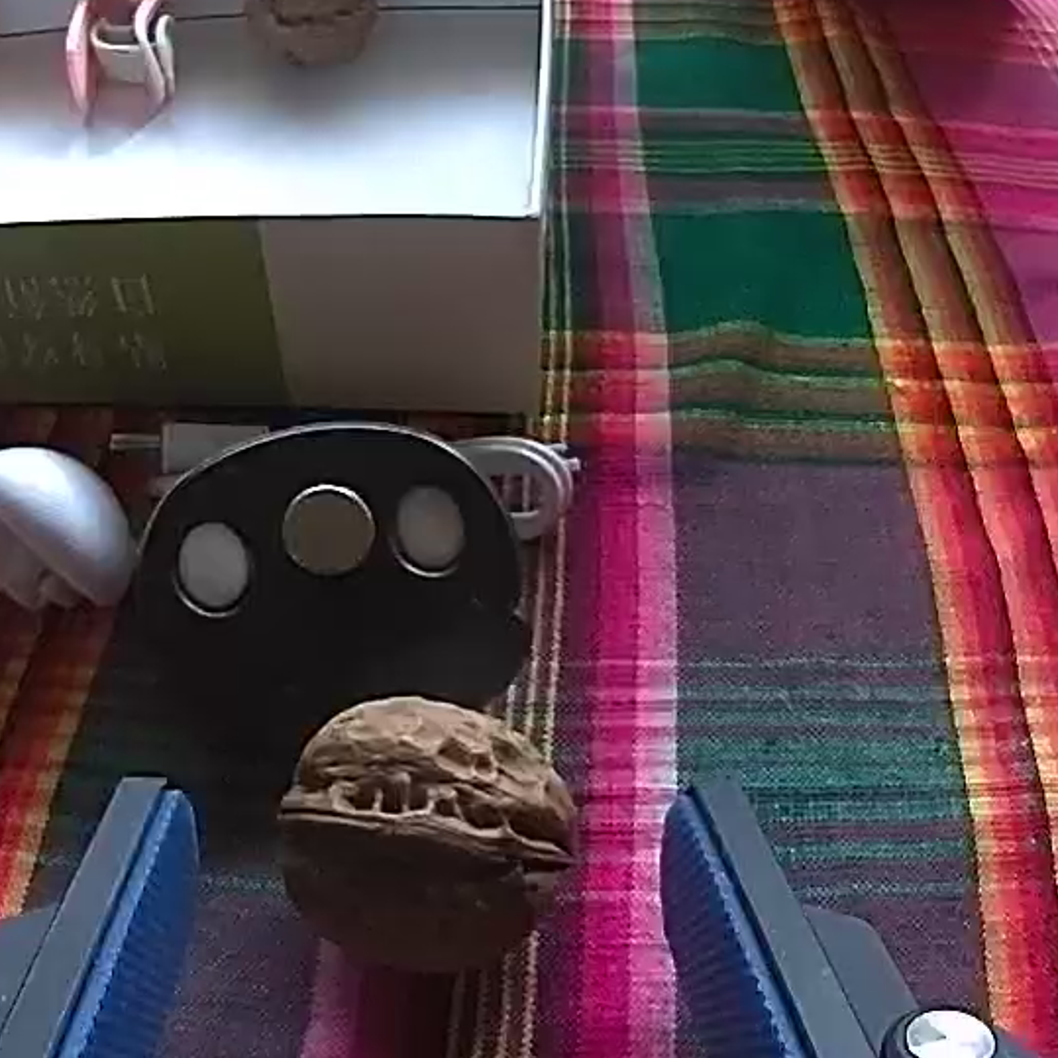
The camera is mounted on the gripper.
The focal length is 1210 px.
(1) Let me know the depth of the brown walnut at <430, 833>. I need it in m. A rough figure will do.
Solution: 0.11 meters
(2) the brown walnut at <430, 833> broader than 0.017 meters
Reply YES or NO.
Solution: YES
